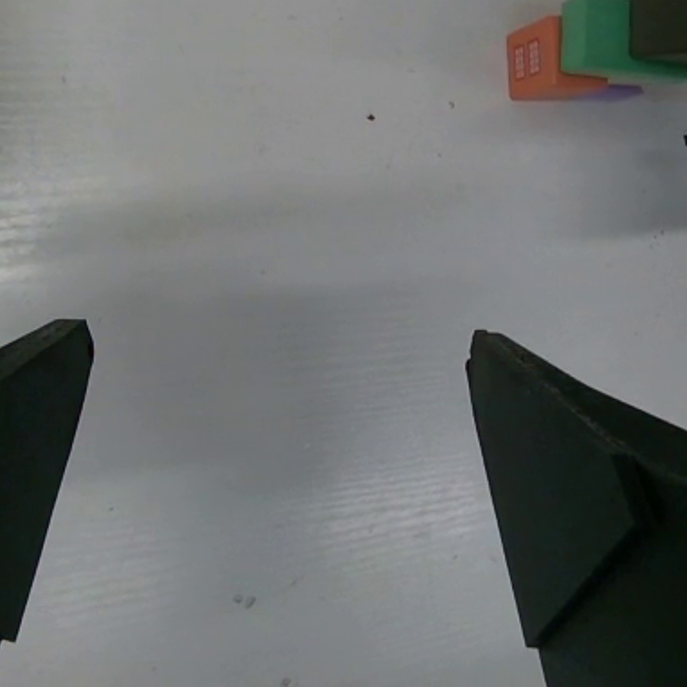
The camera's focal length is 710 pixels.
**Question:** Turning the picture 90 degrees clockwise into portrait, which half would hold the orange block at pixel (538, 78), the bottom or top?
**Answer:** bottom

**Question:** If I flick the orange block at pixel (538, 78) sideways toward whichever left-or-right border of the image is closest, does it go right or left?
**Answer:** right

